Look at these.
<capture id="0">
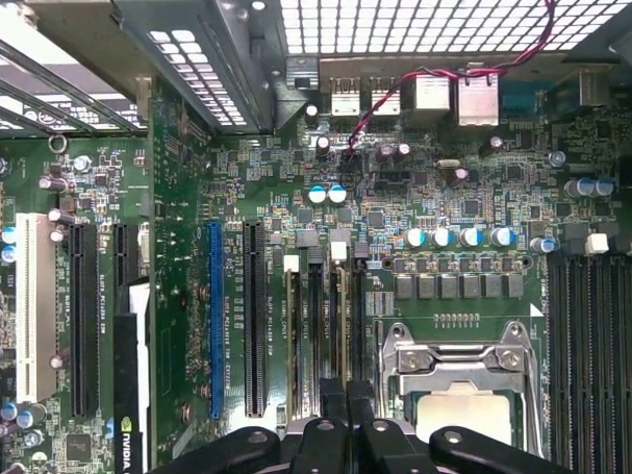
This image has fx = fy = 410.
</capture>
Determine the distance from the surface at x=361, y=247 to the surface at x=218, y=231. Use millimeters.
around 67 mm
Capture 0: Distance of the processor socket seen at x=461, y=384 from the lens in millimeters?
around 189 mm
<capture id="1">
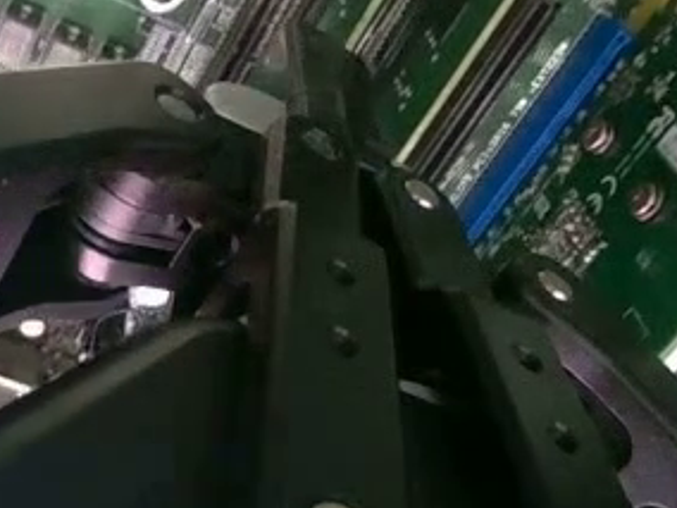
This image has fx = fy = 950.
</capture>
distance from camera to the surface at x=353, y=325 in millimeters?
around 92 mm
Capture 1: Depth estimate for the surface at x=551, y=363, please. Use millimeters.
around 104 mm
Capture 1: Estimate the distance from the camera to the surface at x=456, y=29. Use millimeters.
around 176 mm
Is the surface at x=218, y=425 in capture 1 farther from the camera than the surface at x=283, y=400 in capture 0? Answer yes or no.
no
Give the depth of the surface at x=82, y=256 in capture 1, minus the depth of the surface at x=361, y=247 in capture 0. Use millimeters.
-68 mm
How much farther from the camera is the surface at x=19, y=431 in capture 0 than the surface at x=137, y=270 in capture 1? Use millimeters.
83 mm
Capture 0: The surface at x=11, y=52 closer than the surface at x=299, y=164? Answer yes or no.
yes
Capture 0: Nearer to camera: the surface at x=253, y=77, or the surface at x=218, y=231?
the surface at x=253, y=77
